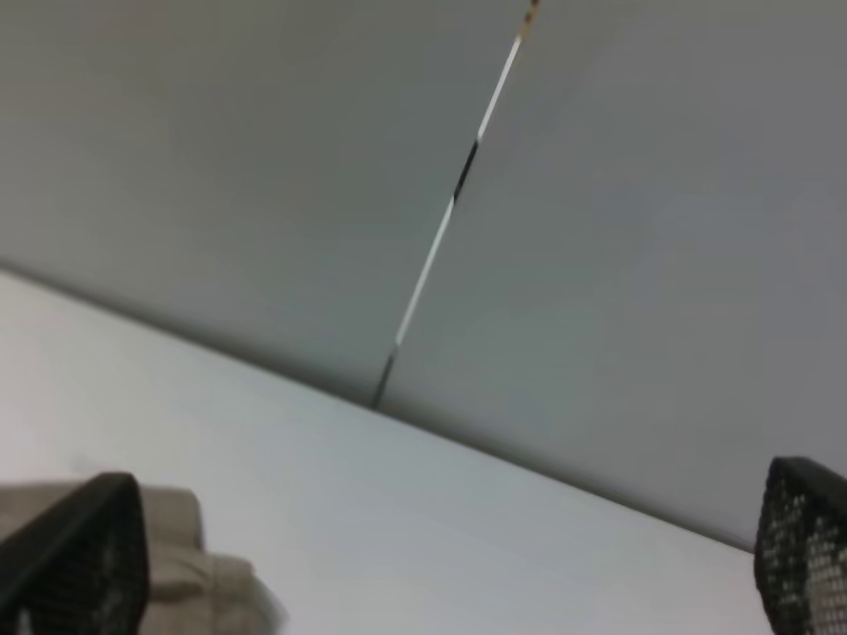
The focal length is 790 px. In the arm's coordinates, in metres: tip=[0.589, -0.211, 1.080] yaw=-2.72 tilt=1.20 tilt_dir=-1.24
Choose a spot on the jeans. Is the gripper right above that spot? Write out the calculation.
Jeans: at (172, 562)
Spot straight below the gripper: below the image
Offset right in the image: about -0.072 m
Offset up in the image: about 0.162 m
Image right, in the arm's axes = (cos(yaw), sin(yaw)) = (cos(-2.72), sin(-2.72)) = (-0.912, -0.409)
Image up, in the arm's axes = (-sin(yaw), cos(yaw)) = (0.409, -0.912)
Move = offset right * image right + offset up * image up = -0.072 * (-0.912, -0.409) + 0.162 * (0.409, -0.912) = (0.132, -0.118) m
Target = tip + move = (0.589, -0.211) + (0.132, -0.118) = (0.721, -0.329) m
Distance to move = sqrt(0.132^2 + (-0.118)^2) = 0.177 m
Lined up (within 0.02 m)? 0.177 >= 0.02, so no
